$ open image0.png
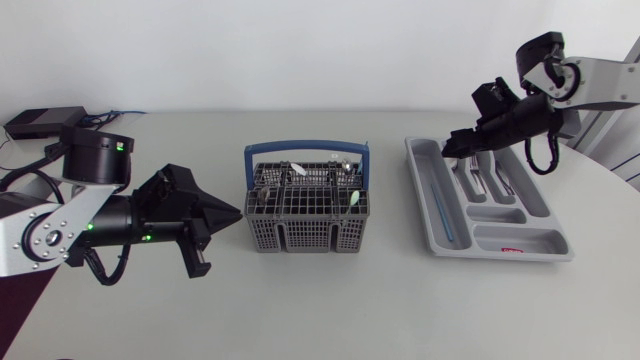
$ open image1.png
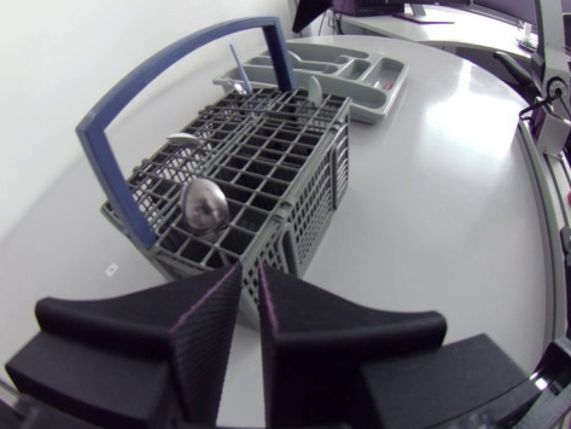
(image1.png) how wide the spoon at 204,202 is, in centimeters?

2.7 centimeters

